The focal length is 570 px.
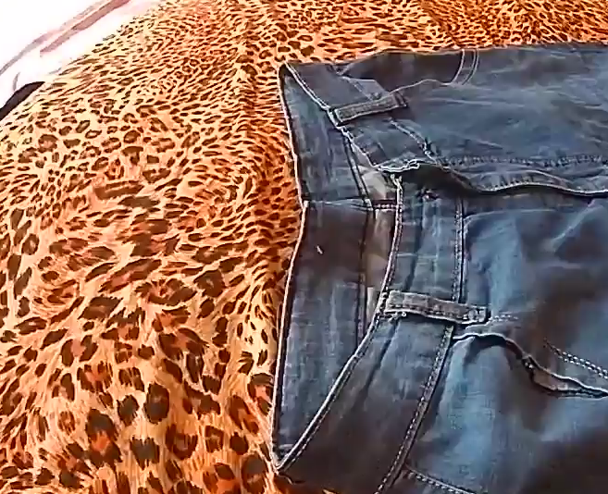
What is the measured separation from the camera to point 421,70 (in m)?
0.471

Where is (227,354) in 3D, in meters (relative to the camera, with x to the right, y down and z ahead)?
(-0.038, 0.052, 0.275)

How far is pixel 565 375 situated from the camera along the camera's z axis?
237 millimetres

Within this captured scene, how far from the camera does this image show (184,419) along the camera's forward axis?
0.253 metres

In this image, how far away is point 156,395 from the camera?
259 mm

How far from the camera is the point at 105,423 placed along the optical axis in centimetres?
25.0

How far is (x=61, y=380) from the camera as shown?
27.0cm

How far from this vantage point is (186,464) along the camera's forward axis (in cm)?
23.6

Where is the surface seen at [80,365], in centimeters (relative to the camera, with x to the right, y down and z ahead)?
(-11.6, 5.7, 27.5)

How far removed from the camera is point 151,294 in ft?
0.999

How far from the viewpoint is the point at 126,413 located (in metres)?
0.254
